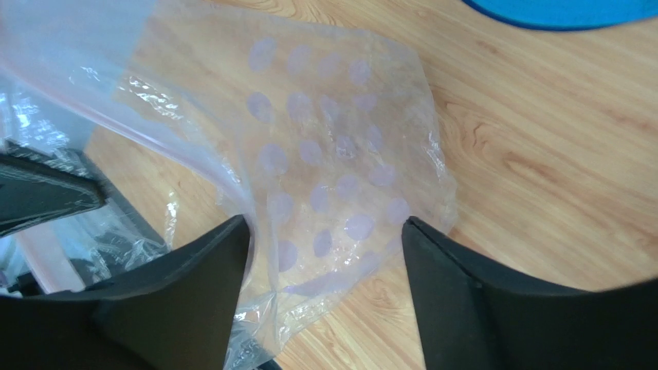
> At what distance from the camera does the spot at <115, 302> appear?
5.7 cm
> How far does the spot at <105, 293> lie from the point of view of this shot?
6.7 cm
> Which is farther away in this picture, the spot at <225, 239> or the spot at <522, 201>?
the spot at <522, 201>
> Report the depth value at the spot at <516, 66>.
32.6 cm
> Estimate, in the real 3D scene, the distance from the spot at <115, 302> to the spot at <516, 66>.
37.7 cm
> Checking: how far is the spot at <628, 236> from the spot at <225, 239>?
35.1 cm
